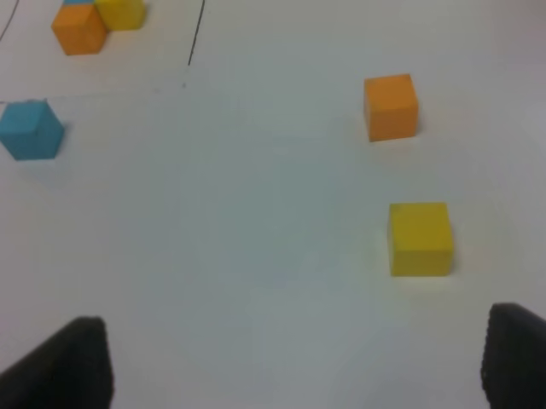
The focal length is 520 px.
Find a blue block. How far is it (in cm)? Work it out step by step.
Pixel: (31, 129)
Endpoints: (31, 100), (31, 159)
Span in the image = 159 − 100 = 59 px
Actual span ≈ 5.0 cm
Distance = focal length × actual span ÷ span in the image = 520 × 5.0 ÷ 59 = 44.1 cm
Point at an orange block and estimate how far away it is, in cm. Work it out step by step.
Pixel: (391, 106)
Endpoints: (387, 77), (394, 138)
Span in the image = √((394 − 387)² + (138 − 77)²) = 61 px
Actual span ≈ 5.1 cm
Distance = focal length × actual span ÷ span in the image = 520 × 5.1 ÷ 61 = 43.5 cm
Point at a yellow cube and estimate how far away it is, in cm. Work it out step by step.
Pixel: (420, 227)
Endpoints: (419, 202), (422, 275)
Span in the image = √((422 − 419)² + (275 − 202)²) = 73 px
Actual span ≈ 5.0 cm
Distance = focal length × actual span ÷ span in the image = 520 × 5.0 ÷ 73 = 35.6 cm
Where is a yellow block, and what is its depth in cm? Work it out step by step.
Pixel: (122, 14)
Endpoints: (101, 15), (145, 15)
Span in the image = 145 − 101 = 44 px
Actual span ≈ 4.7 cm
Distance = focal length × actual span ÷ span in the image = 520 × 4.7 ÷ 44 = 55.5 cm
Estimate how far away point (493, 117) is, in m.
0.453
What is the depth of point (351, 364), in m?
0.330
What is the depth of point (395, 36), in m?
0.535
